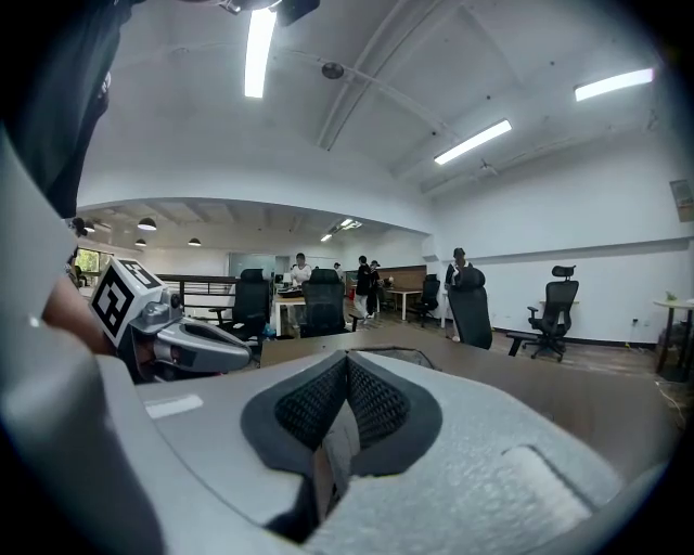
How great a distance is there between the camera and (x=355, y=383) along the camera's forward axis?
92 millimetres

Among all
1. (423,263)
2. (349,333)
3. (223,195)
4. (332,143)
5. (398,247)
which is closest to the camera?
(349,333)

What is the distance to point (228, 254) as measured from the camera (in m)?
4.20

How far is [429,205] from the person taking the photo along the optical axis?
3.57 metres

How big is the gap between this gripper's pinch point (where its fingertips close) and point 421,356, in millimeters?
404

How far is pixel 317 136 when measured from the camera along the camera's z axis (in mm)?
2295

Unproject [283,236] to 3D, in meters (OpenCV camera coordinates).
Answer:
(-1.920, -1.038, 4.743)

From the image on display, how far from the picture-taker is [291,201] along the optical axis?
7.444ft

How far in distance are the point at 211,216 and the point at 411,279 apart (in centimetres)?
605.5

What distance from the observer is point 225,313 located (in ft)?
5.98

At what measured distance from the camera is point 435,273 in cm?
359.0

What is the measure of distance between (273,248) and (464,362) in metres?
5.08

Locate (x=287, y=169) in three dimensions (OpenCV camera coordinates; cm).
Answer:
(-92.0, -158.7, 224.8)

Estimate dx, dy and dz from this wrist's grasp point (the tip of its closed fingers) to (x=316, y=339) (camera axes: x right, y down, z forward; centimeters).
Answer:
(-13.1, 25.8, 59.3)

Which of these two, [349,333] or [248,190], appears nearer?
[349,333]

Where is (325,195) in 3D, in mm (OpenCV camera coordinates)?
(-337, -1218, 2499)

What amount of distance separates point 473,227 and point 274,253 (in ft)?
16.67

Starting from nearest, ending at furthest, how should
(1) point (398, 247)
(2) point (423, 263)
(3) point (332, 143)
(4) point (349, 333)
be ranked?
(4) point (349, 333)
(3) point (332, 143)
(2) point (423, 263)
(1) point (398, 247)

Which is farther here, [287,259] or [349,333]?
[287,259]

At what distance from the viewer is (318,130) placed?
218.3cm

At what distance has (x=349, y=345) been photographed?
0.65m

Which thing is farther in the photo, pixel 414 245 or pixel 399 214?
pixel 414 245

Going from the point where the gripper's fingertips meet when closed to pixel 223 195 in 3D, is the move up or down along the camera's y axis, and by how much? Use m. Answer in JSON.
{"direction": "up", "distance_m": 1.105}

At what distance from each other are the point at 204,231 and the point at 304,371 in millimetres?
5895

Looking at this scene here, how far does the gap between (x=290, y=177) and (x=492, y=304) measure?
13.755 feet

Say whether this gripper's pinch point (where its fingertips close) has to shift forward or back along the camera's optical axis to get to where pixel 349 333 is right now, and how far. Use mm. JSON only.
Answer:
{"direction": "forward", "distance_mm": 690}

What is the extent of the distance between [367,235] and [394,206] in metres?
2.15
